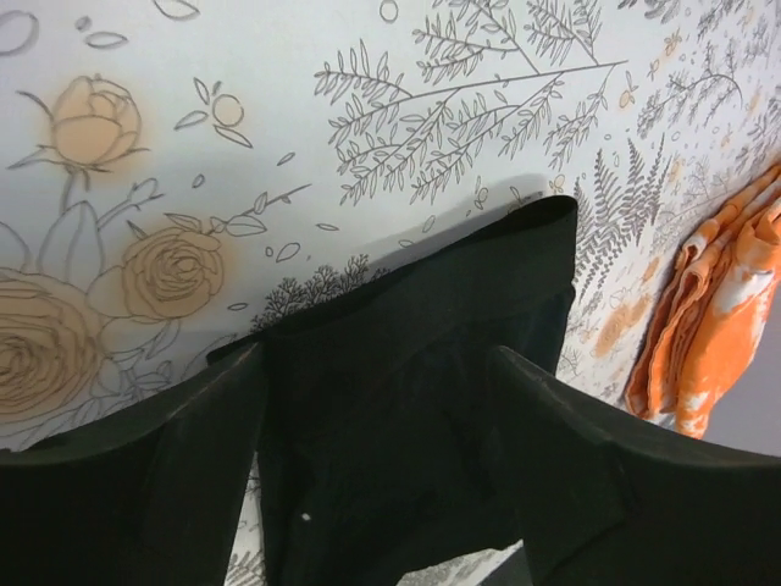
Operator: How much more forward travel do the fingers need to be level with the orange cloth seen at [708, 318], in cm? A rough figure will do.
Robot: approximately 16 cm
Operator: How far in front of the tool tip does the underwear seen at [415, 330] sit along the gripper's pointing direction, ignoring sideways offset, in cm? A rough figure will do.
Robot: approximately 2 cm
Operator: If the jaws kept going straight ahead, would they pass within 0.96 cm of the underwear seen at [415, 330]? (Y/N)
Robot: N
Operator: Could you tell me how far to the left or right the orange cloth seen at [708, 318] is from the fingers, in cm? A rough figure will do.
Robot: 27 cm to the right
